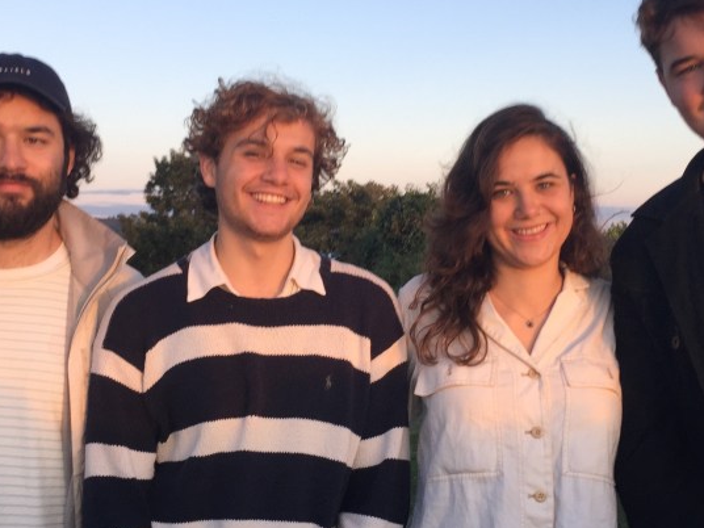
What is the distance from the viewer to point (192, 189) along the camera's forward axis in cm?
309

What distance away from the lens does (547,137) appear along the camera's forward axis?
2.95 meters

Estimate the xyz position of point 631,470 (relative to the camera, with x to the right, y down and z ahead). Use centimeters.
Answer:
(79, 58, 269)

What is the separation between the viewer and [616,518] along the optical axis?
9.03 ft

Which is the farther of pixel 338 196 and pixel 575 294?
pixel 338 196

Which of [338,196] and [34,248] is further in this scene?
[338,196]

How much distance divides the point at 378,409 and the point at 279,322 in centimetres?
38

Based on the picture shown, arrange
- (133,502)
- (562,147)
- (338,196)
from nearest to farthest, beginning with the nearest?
(133,502) → (562,147) → (338,196)

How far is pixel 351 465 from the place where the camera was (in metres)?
2.66

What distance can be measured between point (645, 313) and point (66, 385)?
1667 millimetres

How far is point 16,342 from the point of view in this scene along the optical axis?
2785mm

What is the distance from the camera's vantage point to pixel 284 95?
2785 mm

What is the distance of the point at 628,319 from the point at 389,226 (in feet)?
38.2

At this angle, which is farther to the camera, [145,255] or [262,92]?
[145,255]

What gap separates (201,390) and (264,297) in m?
0.31

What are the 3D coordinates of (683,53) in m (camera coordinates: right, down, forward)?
(0.93, -0.59, 2.64)

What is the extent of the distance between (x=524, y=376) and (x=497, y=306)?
0.27 m

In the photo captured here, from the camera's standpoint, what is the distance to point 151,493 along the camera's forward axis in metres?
2.60

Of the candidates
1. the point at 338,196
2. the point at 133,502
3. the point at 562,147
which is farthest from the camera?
the point at 338,196

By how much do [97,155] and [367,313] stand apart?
4.05ft

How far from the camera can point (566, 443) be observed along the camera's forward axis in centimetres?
267

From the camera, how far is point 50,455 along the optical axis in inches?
107

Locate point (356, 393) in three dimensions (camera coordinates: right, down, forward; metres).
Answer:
(0.01, 0.35, 2.65)
